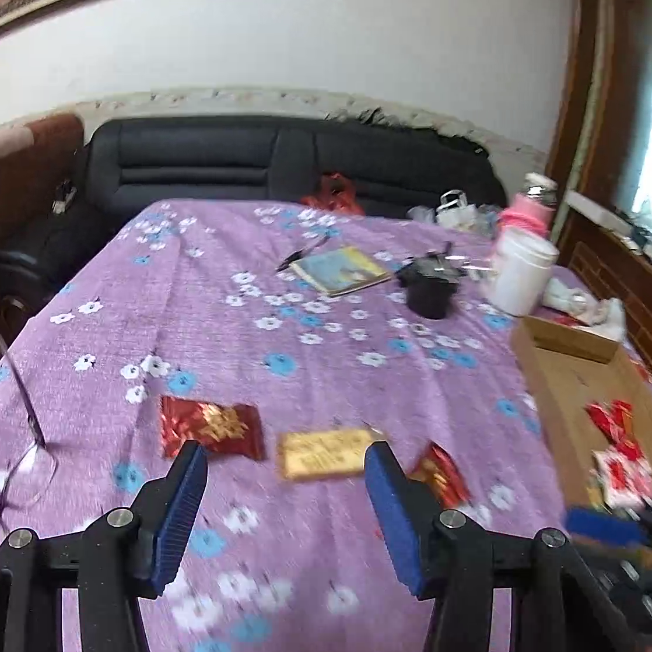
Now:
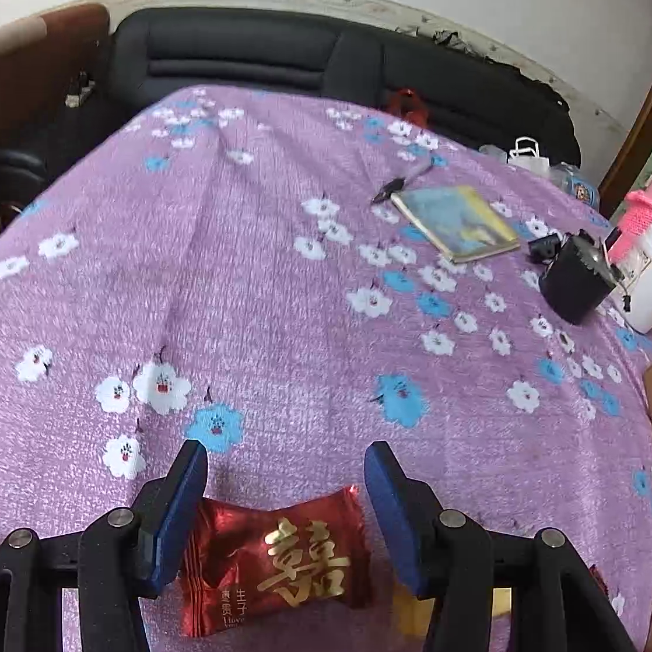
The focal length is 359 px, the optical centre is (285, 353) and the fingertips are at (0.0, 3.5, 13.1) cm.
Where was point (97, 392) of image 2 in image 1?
[121, 371]
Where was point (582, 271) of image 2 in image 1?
[427, 280]
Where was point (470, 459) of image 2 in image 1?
[326, 390]
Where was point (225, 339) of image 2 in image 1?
[187, 344]
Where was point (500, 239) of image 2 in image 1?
[371, 276]
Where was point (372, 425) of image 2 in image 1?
[263, 375]
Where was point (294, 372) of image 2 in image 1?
[221, 355]
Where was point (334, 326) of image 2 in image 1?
[244, 335]
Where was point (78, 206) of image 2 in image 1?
[98, 286]
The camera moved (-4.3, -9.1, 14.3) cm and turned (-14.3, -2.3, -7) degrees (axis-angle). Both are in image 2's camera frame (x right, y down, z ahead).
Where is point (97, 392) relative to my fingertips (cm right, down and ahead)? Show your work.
Same point in image 1: (121, 371)
Lens distortion: large, but it has little effect on this depth
Corrected for the turn = (121, 371) rotated by (14.3, 2.3, 7) degrees = (139, 261)
Disparity in y = 261 - 392 = -131 px
Pixels from centre = 261 - 353 = -92 px
Depth = (focal length · move down - pixels from centre · move ahead) / disparity = (359 · (-9.1) - (-92) · 14.3) / (-131) = (-3266.9 - (-1315.6)) / (-131) = -1951.3 / (-131) = 14.9 cm
Right of the camera ≈ -8.7 cm
Down from the camera ≈ 1.8 cm
From the fingertips = (right, down, depth) - fingertips = (-8.7, 1.8, 14.9) - (0.0, 3.5, 13.1) = (-8.7, -1.7, 1.8) cm
Would the fingertips close on that exact spot? no
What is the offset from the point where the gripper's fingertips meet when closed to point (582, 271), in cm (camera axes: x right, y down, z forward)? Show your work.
Same point in image 1: (427, 280)
Lens distortion: too large to triangulate
Depth by eye ≈ 19.8 cm
Right of the camera ≈ 22.7 cm
Down from the camera ≈ -6.3 cm
From the fingertips = (right, down, depth) - fingertips = (22.7, -6.3, 19.8) - (0.0, 3.5, 13.1) = (22.7, -9.8, 6.7) cm
Would the fingertips close on that exact spot? no
